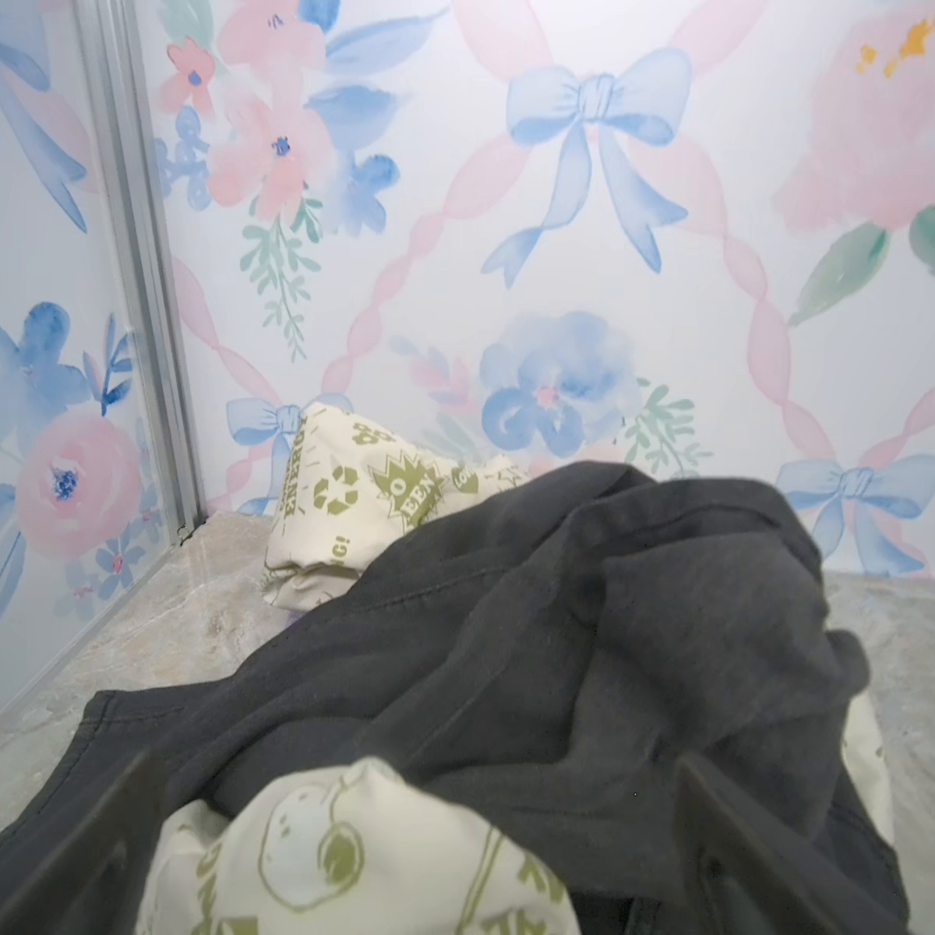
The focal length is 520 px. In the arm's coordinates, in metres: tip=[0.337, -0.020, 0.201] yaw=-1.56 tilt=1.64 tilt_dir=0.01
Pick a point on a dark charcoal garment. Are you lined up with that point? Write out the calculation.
Dark charcoal garment: pixel (566, 633)
Spot straight below the gripper: (404, 910)
Offset right in the picture ≈ 0.063 m
Offset up in the picture ≈ 0.099 m
Picture right, in the arm's axes = (cos(yaw), sin(yaw)) = (cos(-1.56), sin(-1.56)) = (0.011, -1.000)
Picture up, in the arm's axes = (-sin(yaw), cos(yaw)) = (1.000, 0.011)
Move = offset right × picture right + offset up × picture up = 0.063 × (0.011, -1.000) + 0.099 × (1.000, 0.011) = (0.100, -0.062) m
New position = tip + move = (0.337, -0.020) + (0.100, -0.062) = (0.437, -0.082) m
Length of the move = √(0.100² + (-0.062)²) = 0.118 m
Lined up (within 0.02 m)? 0.118 ≥ 0.02, so no
